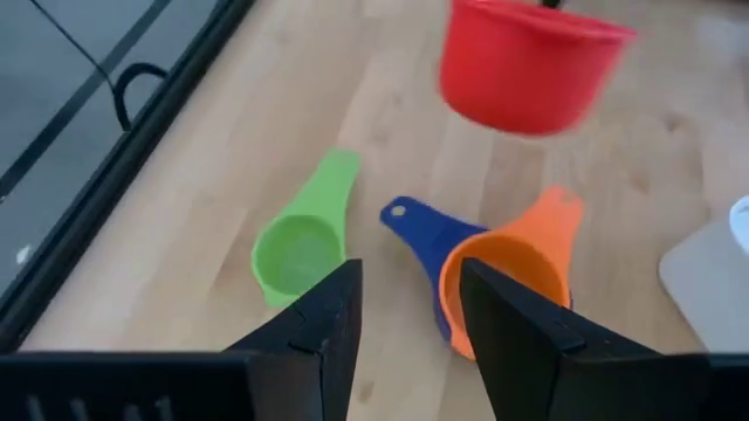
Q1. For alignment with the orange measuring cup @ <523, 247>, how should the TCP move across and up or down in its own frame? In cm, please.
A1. right by 8.6 centimetres, then down by 5.0 centimetres

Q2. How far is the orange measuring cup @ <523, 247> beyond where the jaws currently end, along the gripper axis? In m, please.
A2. 0.131 metres

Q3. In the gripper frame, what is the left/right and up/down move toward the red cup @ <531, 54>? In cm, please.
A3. right by 5.4 centimetres, then up by 6.5 centimetres

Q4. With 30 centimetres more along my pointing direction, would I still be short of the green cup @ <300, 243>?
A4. no

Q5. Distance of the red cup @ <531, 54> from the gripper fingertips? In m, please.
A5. 0.113 metres

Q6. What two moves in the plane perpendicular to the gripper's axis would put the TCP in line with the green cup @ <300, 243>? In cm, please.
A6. left by 7.2 centimetres, then down by 6.8 centimetres

